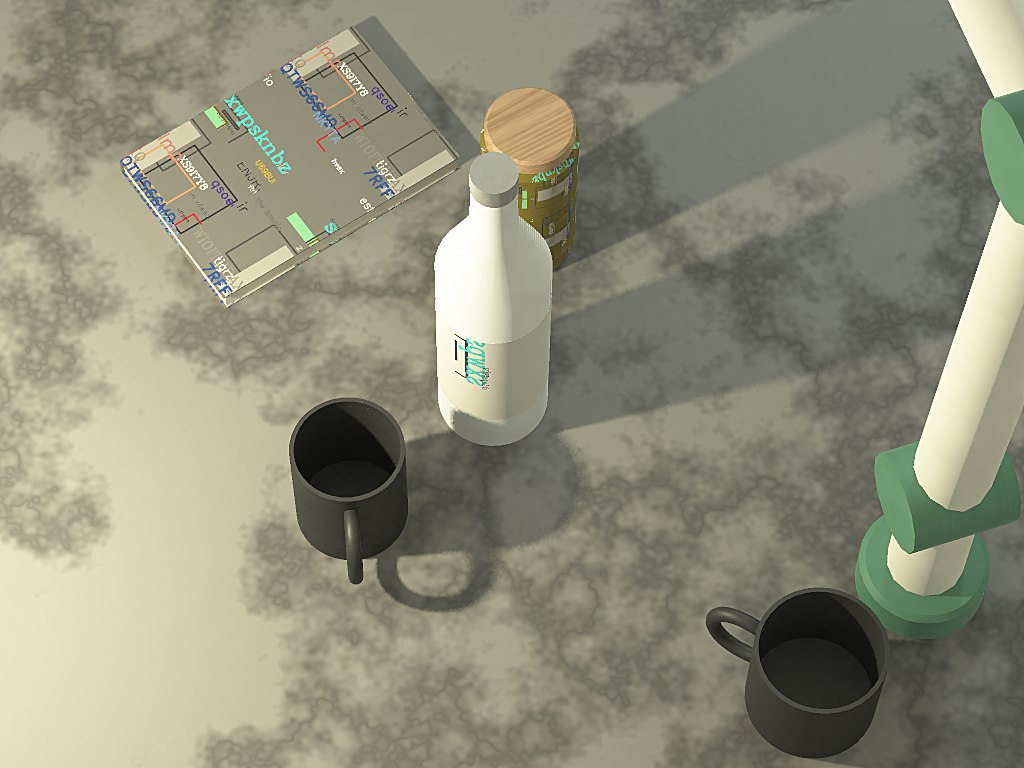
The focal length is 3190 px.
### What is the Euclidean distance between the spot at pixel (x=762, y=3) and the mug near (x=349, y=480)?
In the real scene, the spot at pixel (x=762, y=3) and the mug near (x=349, y=480) are separated by 0.49 metres, point to point.

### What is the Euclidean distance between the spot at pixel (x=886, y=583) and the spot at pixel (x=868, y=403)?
In the real scene, the spot at pixel (x=886, y=583) and the spot at pixel (x=868, y=403) are separated by 0.16 metres, point to point.

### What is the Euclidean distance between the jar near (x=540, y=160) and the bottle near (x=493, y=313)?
In the real scene, the jar near (x=540, y=160) and the bottle near (x=493, y=313) are separated by 0.14 metres, point to point.

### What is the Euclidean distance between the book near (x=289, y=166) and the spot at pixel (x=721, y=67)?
In the real scene, the book near (x=289, y=166) and the spot at pixel (x=721, y=67) are separated by 0.33 metres, point to point.

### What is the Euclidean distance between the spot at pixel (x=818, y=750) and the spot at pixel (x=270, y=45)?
In the real scene, the spot at pixel (x=818, y=750) and the spot at pixel (x=270, y=45) are separated by 0.67 metres, point to point.

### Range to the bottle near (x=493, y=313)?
From the look of it, the bottle near (x=493, y=313) is 2.03 metres from the camera.

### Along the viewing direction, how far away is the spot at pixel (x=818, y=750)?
The image puts the spot at pixel (x=818, y=750) at a depth of 2.08 metres.

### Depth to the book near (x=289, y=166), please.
From the lens, the book near (x=289, y=166) is about 2.28 metres away.

